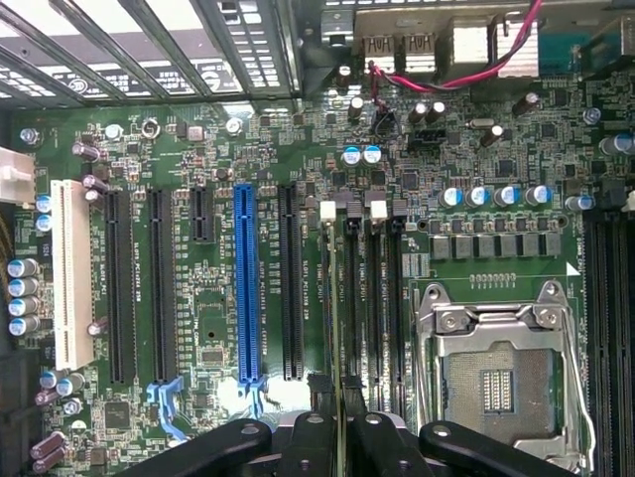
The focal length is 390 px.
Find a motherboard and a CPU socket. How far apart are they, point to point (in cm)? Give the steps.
Motherboard: pixel (476, 150), depth ≈ 18.6 cm
CPU socket: pixel (502, 383), depth ≈ 18.2 cm
Offset in the image plane ≈ 11.0 cm
Depth offset = 18.6 - 18.2 = 0.4 cm
Straight-line distance = √(offset in the image plane² + depth offset²) = √(11.0² + 0.4²) = 11.0 cm
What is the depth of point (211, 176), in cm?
18.8
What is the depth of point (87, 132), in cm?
18.9
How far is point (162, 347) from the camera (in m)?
0.186
